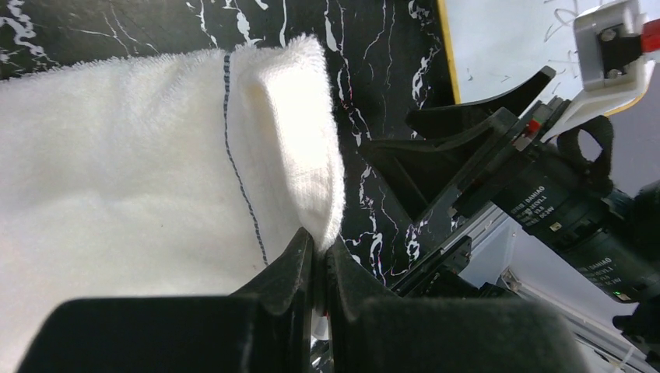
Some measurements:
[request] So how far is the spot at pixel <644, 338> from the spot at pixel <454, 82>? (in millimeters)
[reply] 255 millimeters
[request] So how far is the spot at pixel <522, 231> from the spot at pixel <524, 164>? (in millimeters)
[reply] 599 millimeters
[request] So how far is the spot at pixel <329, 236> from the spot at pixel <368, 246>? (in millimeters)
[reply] 293 millimeters
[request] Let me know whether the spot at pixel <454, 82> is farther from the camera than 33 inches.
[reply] Nope
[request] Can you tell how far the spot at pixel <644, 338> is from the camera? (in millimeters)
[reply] 203 millimeters
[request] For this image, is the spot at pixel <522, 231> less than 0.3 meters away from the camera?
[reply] Nope
